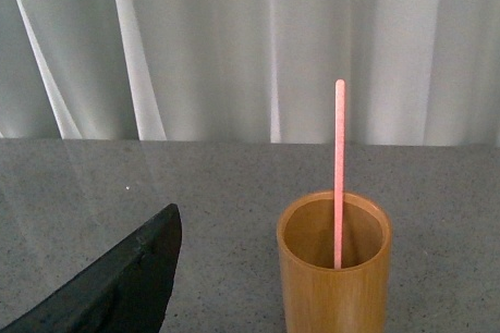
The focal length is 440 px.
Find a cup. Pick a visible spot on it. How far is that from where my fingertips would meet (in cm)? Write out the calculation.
Where the fingertips would meet: at (349, 217), depth ≈ 10.0 cm
Cup: at (334, 307), depth ≈ 29.6 cm
Ahead = object depth - fingertip depth = 29.6 - 10.0 = 19.6 cm
Right of the fingertips ≈ 0.5 cm
Down from the fingertips ≈ 10.6 cm
Straight-line distance = sqrt(ahead^2 + right^2 + down^2) = sqrt(19.6^2 + 0.5^2 + 10.6^2) = 22.3 cm
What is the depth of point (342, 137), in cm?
33.6
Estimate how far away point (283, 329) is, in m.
0.388
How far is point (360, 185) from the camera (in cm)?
56.3
